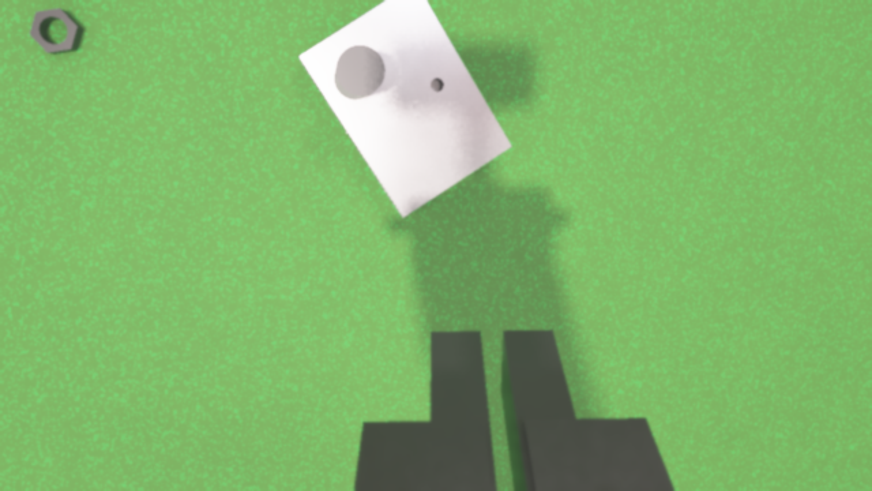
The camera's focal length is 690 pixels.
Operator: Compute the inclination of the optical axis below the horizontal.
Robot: 77°
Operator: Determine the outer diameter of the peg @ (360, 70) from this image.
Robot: 20 mm
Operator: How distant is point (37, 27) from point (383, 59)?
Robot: 167 mm
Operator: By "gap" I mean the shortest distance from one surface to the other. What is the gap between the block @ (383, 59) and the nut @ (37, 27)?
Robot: 107 mm
